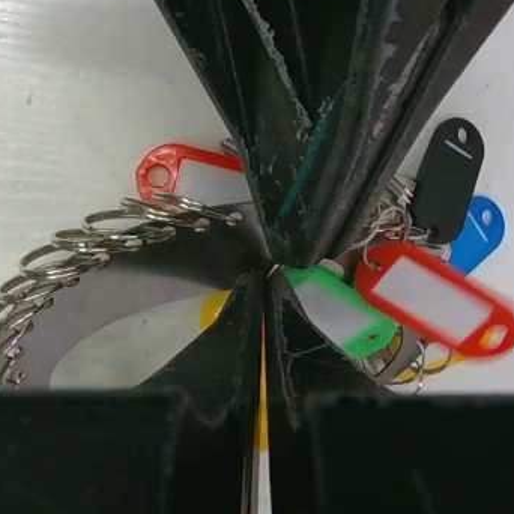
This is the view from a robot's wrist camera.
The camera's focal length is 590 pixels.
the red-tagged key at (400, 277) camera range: 0.17 m
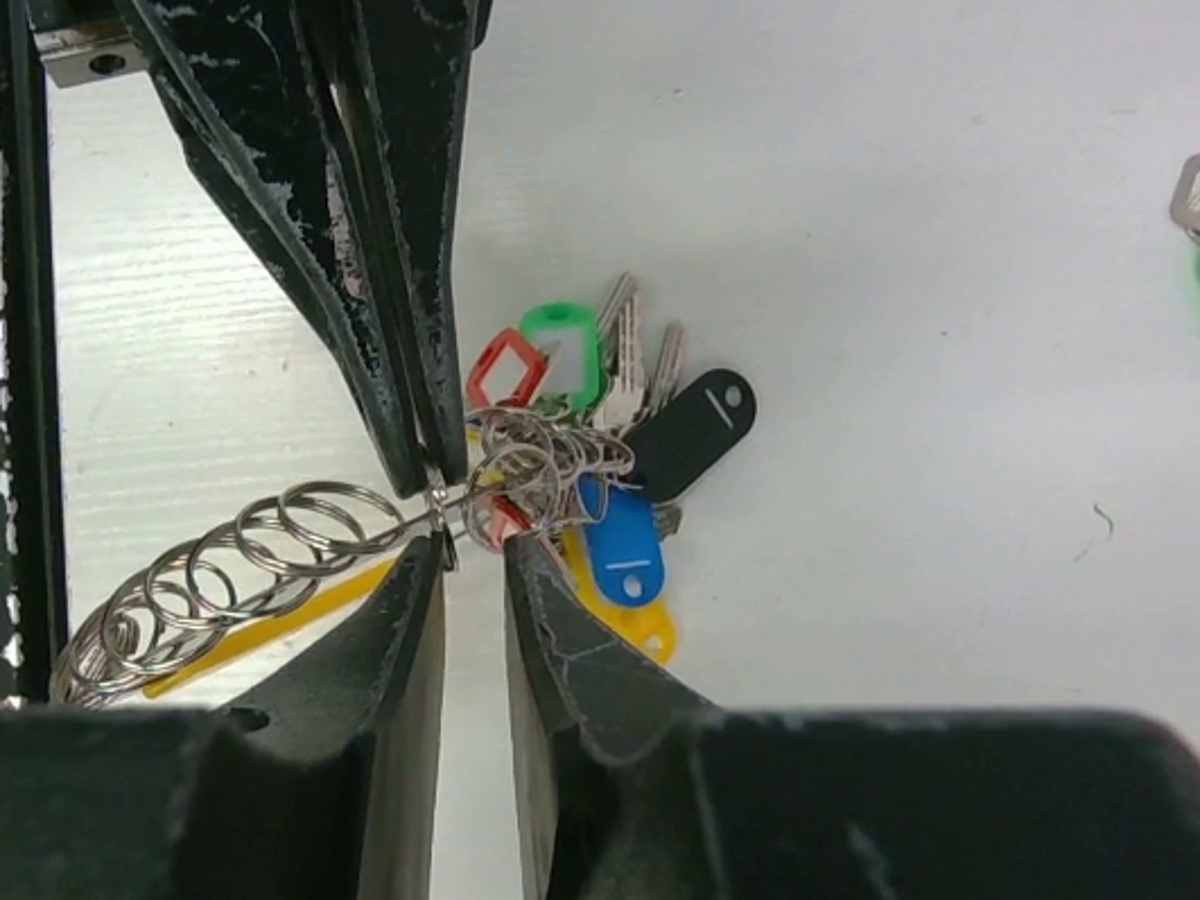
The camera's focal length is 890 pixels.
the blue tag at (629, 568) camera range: 0.25 m
